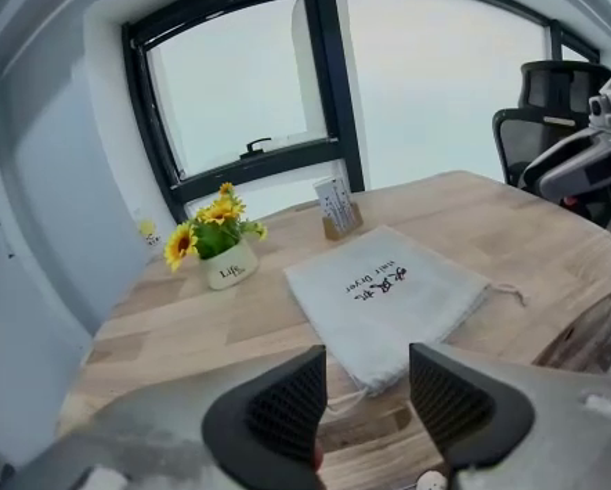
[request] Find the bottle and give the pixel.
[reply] I don't see any bottle in this image.
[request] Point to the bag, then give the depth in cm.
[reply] [380, 291], 32.1 centimeters
